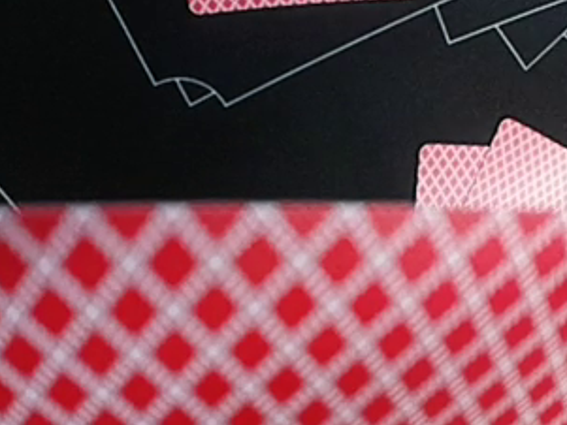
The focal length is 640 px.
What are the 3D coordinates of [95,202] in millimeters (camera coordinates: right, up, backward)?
(-52, 3, -172)

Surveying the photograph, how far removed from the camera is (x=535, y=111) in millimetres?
182

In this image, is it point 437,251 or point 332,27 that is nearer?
point 437,251

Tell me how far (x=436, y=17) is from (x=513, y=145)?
0.149 feet

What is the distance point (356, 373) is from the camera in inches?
1.79

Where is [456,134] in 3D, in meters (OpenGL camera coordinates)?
(0.050, 0.023, -0.181)

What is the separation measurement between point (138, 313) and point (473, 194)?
158 mm

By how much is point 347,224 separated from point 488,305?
13 mm

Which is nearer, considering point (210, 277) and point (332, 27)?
point (210, 277)

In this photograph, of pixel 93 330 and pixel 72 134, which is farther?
pixel 72 134

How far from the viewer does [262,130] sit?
173 millimetres

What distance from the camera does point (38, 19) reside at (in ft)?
0.515

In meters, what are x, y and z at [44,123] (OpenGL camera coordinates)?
(-0.065, 0.025, -0.165)

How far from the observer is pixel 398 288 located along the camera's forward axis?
4.4 cm

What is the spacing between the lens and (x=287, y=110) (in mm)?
173

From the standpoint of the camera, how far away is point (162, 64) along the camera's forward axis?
165mm

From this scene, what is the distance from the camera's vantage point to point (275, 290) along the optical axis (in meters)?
0.043

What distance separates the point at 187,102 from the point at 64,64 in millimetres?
35

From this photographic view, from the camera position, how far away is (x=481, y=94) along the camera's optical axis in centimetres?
17.8

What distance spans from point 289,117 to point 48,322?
136 mm

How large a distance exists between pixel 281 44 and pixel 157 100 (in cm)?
3.7
